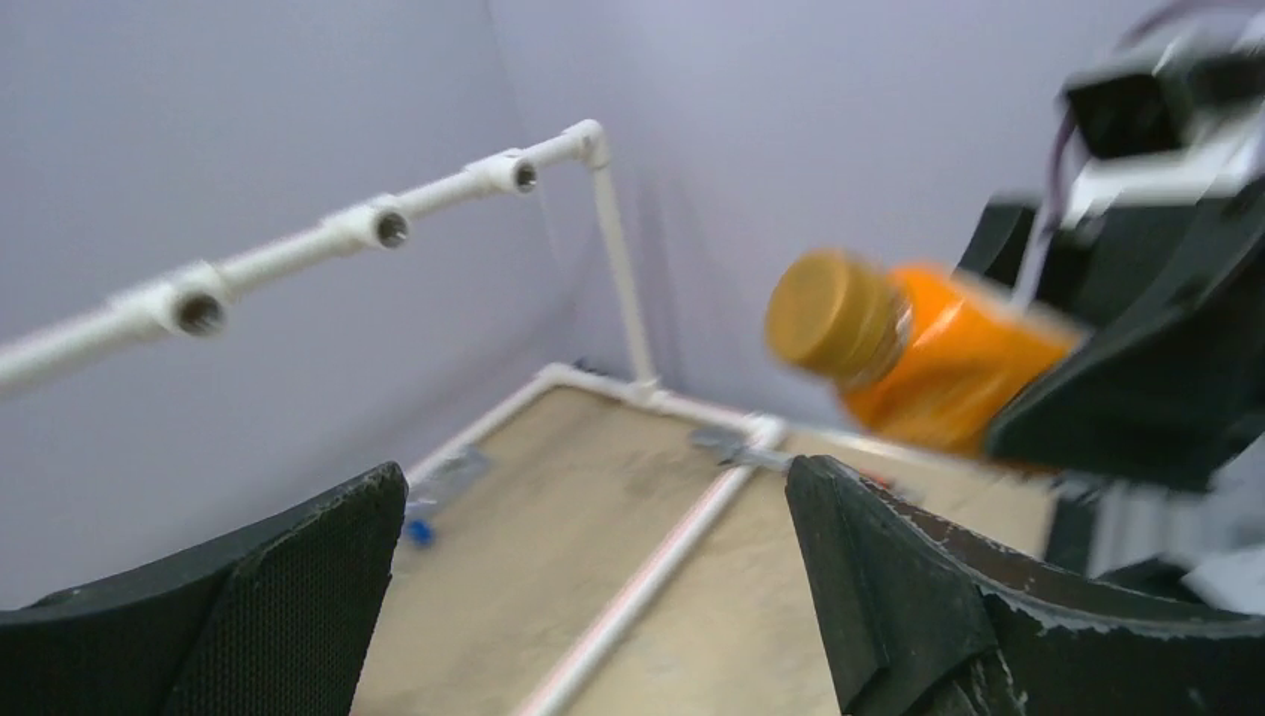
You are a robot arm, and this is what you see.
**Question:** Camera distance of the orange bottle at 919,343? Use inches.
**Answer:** Approx. 7.7 inches.

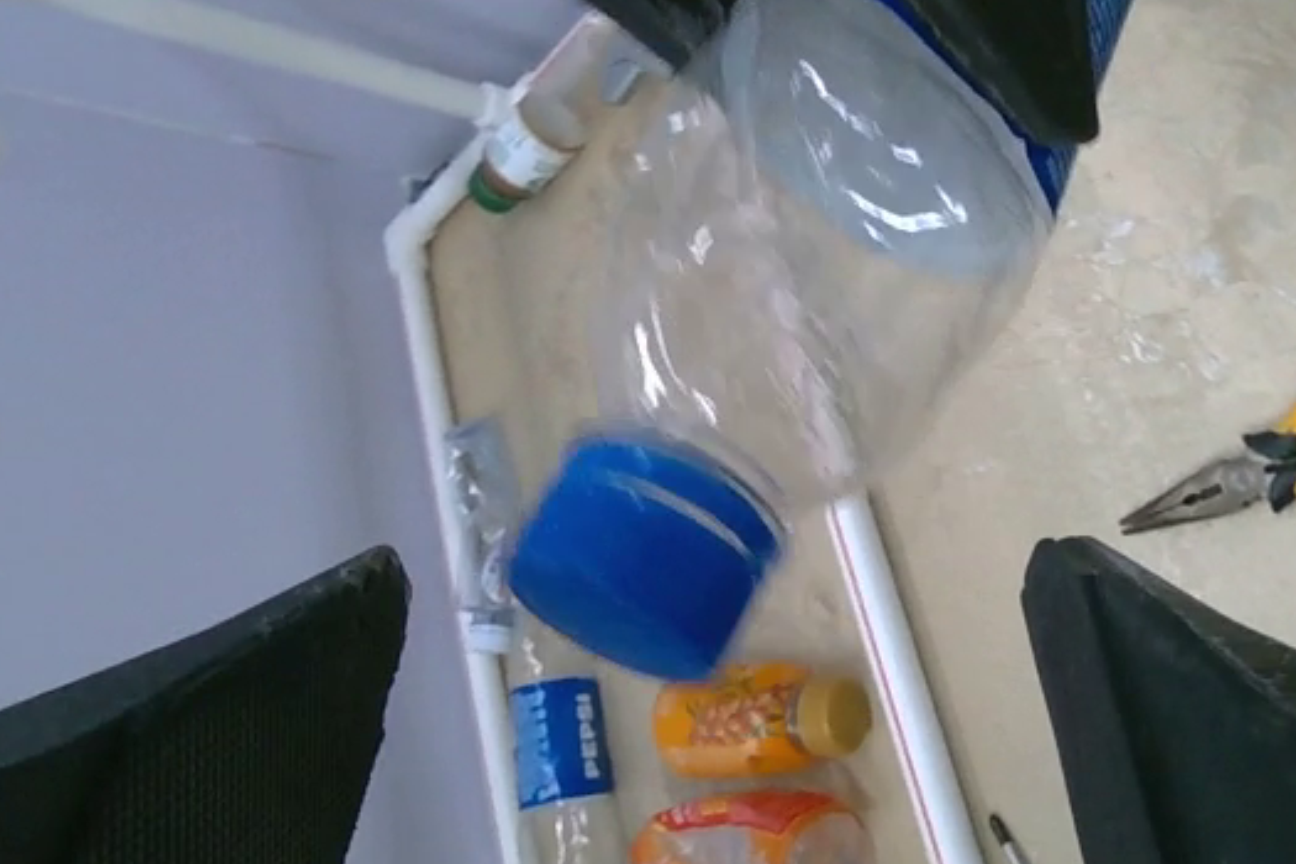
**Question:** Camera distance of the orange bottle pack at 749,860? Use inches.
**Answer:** Approx. 21.4 inches.

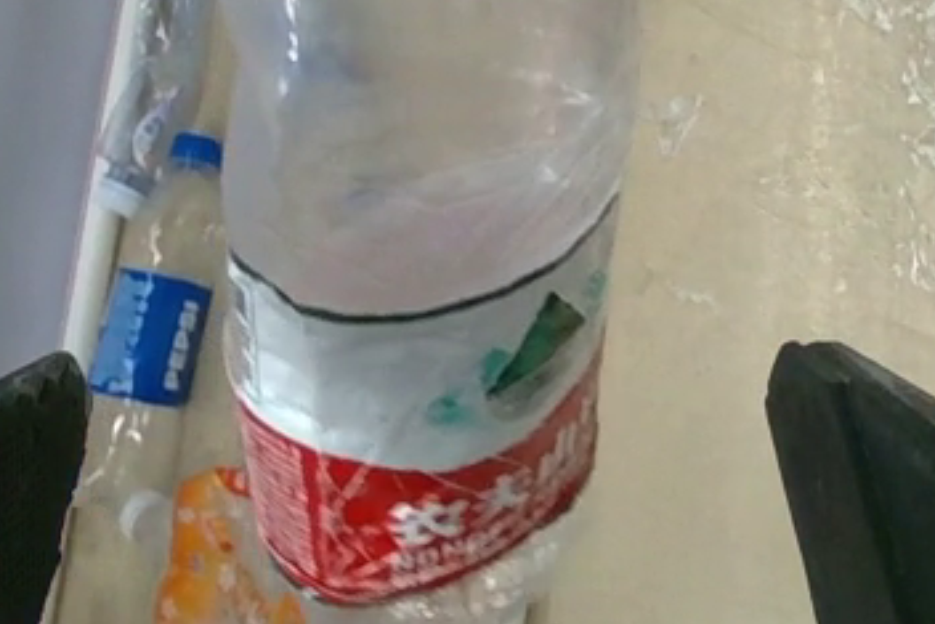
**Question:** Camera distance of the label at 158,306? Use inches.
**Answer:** Approx. 27.0 inches.

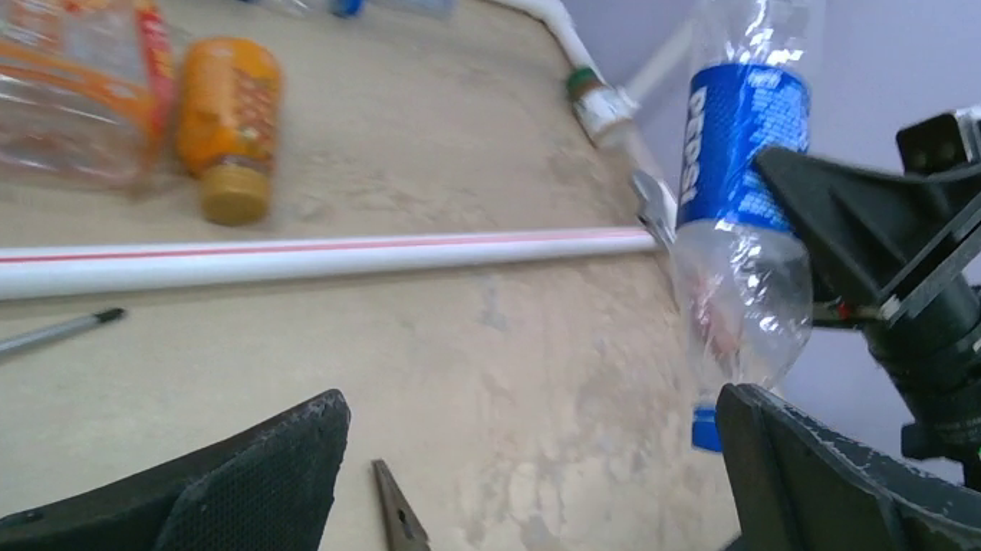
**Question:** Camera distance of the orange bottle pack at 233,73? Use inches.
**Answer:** Approx. 15.1 inches.

